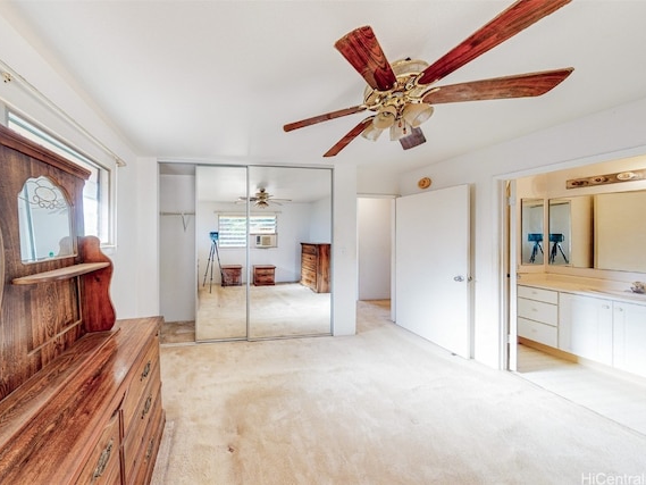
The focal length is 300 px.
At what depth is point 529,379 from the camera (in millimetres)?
2898

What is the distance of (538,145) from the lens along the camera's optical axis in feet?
9.13

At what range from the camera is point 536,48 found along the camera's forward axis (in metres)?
1.57

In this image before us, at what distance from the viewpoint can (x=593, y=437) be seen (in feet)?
6.77

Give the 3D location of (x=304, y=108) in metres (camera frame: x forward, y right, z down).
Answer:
(2.19, -0.14, -0.98)

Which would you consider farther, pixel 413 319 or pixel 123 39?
pixel 413 319

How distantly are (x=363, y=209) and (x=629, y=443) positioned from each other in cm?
466

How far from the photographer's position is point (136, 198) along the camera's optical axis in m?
3.39

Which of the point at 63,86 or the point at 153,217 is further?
the point at 153,217

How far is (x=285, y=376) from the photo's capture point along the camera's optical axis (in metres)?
2.83

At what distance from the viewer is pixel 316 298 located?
433cm

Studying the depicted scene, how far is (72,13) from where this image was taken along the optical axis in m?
1.24

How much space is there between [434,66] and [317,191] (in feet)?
9.80

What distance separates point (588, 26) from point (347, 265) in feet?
10.2

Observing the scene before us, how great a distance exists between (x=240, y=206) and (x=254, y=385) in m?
2.24

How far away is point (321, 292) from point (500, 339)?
2.17m

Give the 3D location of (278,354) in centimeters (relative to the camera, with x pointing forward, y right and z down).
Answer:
(337, -51, 127)

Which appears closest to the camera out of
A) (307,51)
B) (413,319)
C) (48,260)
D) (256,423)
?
(48,260)

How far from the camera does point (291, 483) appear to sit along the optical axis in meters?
1.62

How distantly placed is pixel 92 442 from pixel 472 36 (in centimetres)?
176

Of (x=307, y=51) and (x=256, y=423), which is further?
(x=256, y=423)

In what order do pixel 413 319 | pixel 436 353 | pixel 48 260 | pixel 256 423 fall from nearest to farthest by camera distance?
pixel 48 260 < pixel 256 423 < pixel 436 353 < pixel 413 319

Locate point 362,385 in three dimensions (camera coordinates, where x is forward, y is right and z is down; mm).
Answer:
(2706, 350, 1284)
